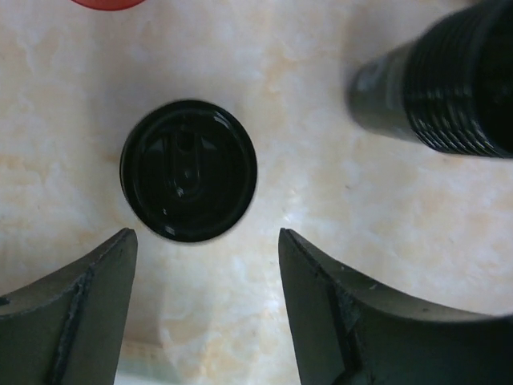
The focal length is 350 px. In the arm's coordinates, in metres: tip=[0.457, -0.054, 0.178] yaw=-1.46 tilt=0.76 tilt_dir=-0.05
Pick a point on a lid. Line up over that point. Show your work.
Lid: pixel (187, 156)
Where the gripper would land: (187, 205)
Gap right in the image ≈ 0.001 m
Gap up in the image ≈ 0.033 m
Image right, in the arm's axes = (cos(yaw), sin(yaw)) = (cos(-1.46), sin(-1.46)) = (0.111, -0.994)
Image up, in the arm's axes = (-sin(yaw), cos(yaw)) = (0.994, 0.111)
Move = gap right · image right + gap up · image up = 0.001 · (0.111, -0.994) + 0.033 · (0.994, 0.111) = (0.033, 0.003) m
Target = tip + move = (0.457, -0.054) + (0.033, 0.003) = (0.490, -0.051) m
Distance to move = √(0.033² + 0.003²) = 0.033 m
Lined up to begin with (within 0.02 m)? 0.033 ≥ 0.02, so no
